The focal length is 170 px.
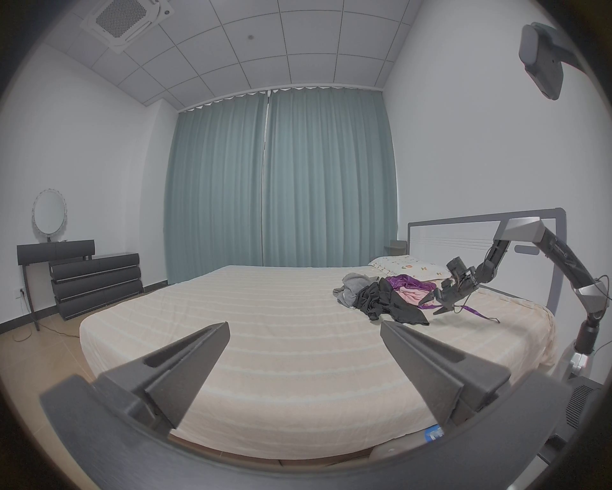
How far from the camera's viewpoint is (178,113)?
1.896m

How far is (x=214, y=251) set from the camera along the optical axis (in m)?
2.036

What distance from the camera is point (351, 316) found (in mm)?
618

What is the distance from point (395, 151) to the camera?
1800mm

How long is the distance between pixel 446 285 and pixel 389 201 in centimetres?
174.6

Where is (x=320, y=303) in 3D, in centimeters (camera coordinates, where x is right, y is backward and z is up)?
(7.2, -75.9, -28.1)

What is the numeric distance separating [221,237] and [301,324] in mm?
1848

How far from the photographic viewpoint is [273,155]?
1.922 metres

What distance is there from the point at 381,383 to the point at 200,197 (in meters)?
2.535

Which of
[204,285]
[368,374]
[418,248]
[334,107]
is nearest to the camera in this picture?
[368,374]

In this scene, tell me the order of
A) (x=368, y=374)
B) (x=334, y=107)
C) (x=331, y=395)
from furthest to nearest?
(x=334, y=107), (x=368, y=374), (x=331, y=395)

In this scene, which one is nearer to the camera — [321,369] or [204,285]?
[321,369]

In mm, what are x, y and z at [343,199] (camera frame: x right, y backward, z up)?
(455, -1928, 549)

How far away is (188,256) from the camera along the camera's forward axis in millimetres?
2064

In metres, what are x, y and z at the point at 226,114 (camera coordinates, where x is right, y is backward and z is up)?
(-1.168, -1.908, 1.925)

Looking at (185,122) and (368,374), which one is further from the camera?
(185,122)

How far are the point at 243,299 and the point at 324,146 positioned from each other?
6.417ft

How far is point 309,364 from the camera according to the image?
0.369 metres

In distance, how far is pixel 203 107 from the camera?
1.918 meters

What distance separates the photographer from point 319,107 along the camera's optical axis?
1854mm

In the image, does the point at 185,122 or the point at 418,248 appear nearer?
the point at 418,248

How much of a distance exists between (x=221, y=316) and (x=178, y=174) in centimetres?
249.9

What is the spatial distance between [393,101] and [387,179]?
42.88 inches
